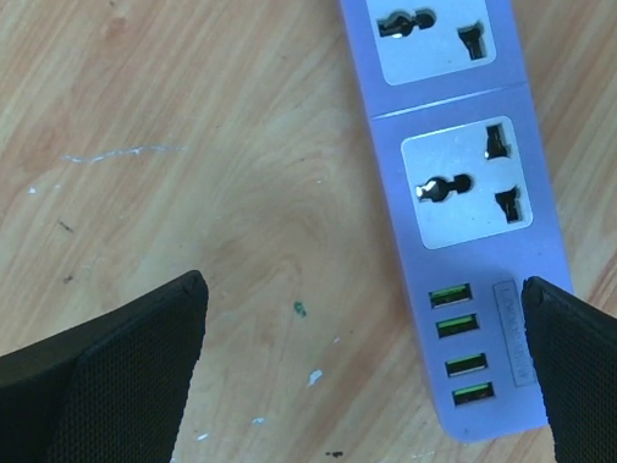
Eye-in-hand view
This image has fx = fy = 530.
Q: Find the distance between point (249, 147) and the camera. Use a full sentence.
A: The distance from the camera to point (249, 147) comes out to 18.7 cm.
Q: distance from point (153, 253) to point (391, 347)? Tell me briefly.
A: Going straight from point (153, 253) to point (391, 347) covers 9.1 cm.
Q: In terms of depth, which comes first from the camera: point (154, 429) or point (64, 214)? Use a full sentence.
A: Out of point (154, 429) and point (64, 214), closest to the camera is point (154, 429).
